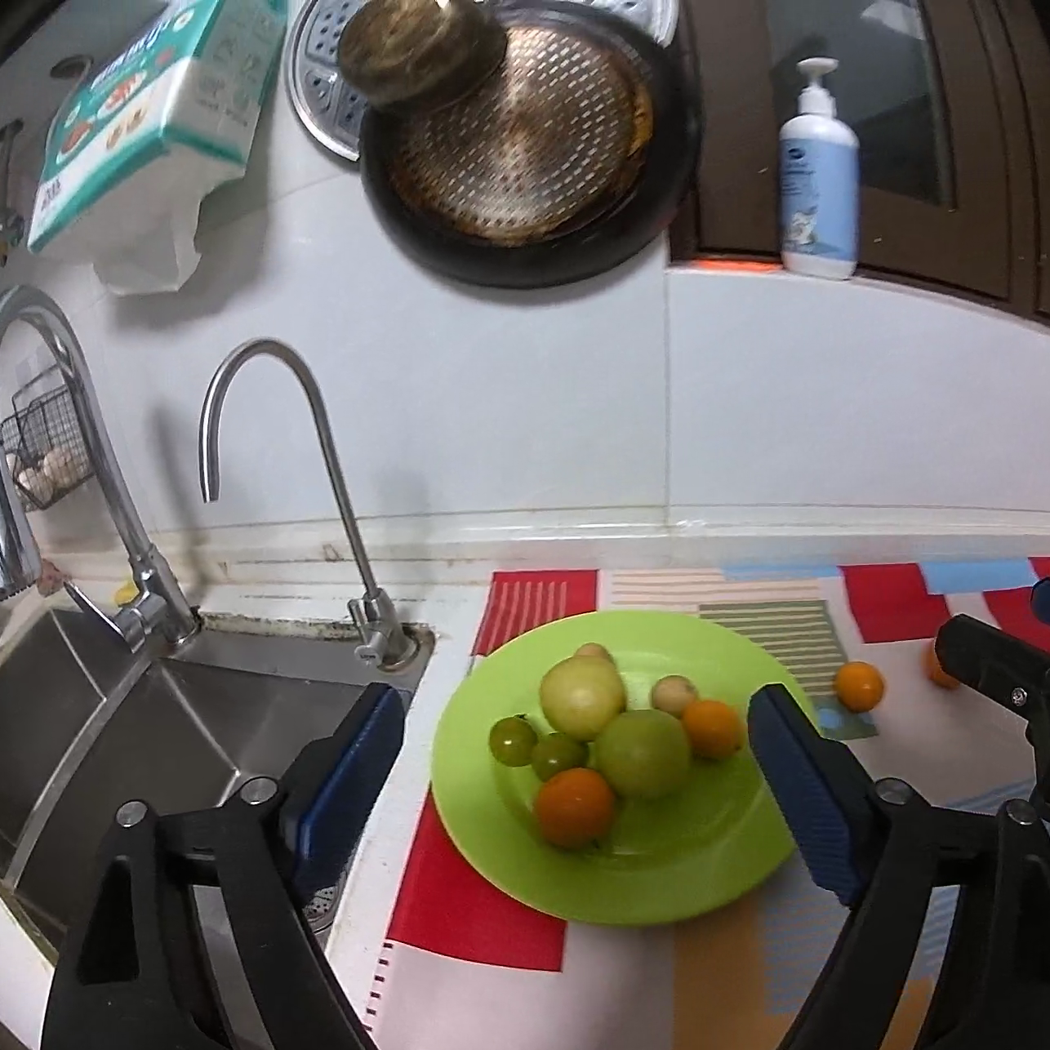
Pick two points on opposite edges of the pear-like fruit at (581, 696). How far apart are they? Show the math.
Actual span ≈ 4.9 cm
Edges: (546, 720), (619, 672)
Span in pixels = √((619 − 546)² + (720 − 672)²) = 87 px
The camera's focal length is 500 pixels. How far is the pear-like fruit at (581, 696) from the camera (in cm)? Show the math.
Distance from the camera = focal length × actual span ÷ span in pixels = 500 × 4.9 ÷ 87 = 28.2 cm
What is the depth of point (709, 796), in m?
0.242
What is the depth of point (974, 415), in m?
0.324
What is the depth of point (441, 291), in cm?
31.8
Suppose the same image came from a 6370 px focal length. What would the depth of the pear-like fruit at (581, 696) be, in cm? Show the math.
Distance from the camera = focal length × actual span ÷ span in pixels = 6370 × 4.9 ÷ 87 = 358.8 cm
